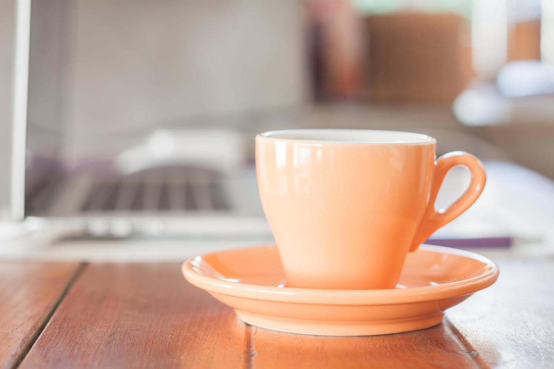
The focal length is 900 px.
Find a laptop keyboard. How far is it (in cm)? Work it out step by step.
Location: (158, 192)
Endpoints: (86, 197), (221, 188)
Span in the image = sqrt((221 - 86)^2 + (197 - 188)^2) = 135 px
Real span: about 12.7 cm
Depth = focal length * real span / span in the image = 900 * 12.7 / 135 = 84.7 cm
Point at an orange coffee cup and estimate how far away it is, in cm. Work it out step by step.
Location: (354, 201)
Endpoints: (264, 211), (482, 187)
Span in the image = sqrt((482 - 264)^2 + (211 - 187)^2) = 219 px
Real span: about 10.2 cm
Depth = focal length * real span / span in the image = 900 * 10.2 / 219 = 41.9 cm
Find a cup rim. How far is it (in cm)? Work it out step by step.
Location: (346, 131)
Endpoints: (257, 135), (435, 140)
Span in the image = sqrt((435 - 257)^2 + (140 - 135)^2) = 178 px
Real span: about 8.7 cm
Depth = focal length * real span / span in the image = 900 * 8.7 / 178 = 44.0 cm
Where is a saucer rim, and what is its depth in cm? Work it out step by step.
Location: (348, 295)
Endpoints: (186, 279), (494, 281)
Span in the image = sqrt((494 - 186)^2 + (281 - 279)^2) = 308 px
Real span: about 13.4 cm
Depth = focal length * real span / span in the image = 900 * 13.4 / 308 = 39.2 cm
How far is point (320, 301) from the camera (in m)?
0.386
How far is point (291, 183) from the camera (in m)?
0.416
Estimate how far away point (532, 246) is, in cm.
58.8
